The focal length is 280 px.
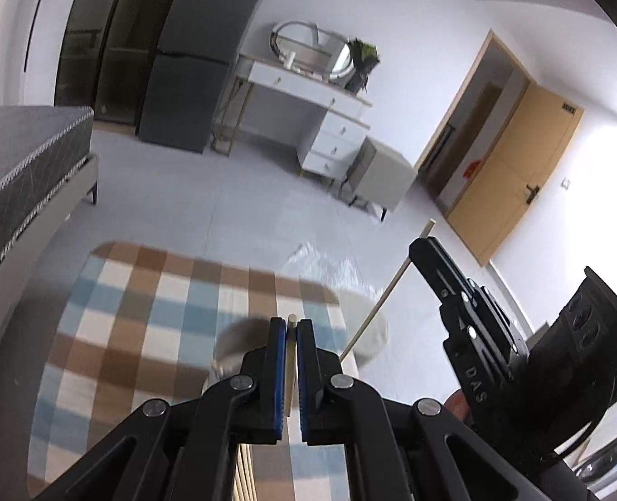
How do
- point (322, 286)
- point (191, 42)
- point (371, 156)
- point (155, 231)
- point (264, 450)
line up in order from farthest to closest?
1. point (371, 156)
2. point (191, 42)
3. point (155, 231)
4. point (322, 286)
5. point (264, 450)

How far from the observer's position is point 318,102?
1640mm

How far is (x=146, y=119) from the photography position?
1430 mm

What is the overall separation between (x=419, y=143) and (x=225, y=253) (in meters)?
2.138

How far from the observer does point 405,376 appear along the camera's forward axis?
1.056 meters

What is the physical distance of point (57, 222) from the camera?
0.657 m

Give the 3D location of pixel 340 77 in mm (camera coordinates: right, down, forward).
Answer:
(269, -1353, 1875)

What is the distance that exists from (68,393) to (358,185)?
6.273 ft

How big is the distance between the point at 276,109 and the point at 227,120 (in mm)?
411

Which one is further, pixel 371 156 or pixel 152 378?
pixel 371 156

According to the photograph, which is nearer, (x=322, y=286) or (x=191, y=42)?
(x=322, y=286)

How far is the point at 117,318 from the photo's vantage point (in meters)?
0.391

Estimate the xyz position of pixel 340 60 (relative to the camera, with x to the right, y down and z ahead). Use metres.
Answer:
(0.270, -1.464, 1.786)

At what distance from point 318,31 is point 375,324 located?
2003 mm

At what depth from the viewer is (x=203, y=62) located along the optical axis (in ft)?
4.189

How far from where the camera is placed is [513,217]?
221.2cm

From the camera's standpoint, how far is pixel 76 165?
73.8 centimetres
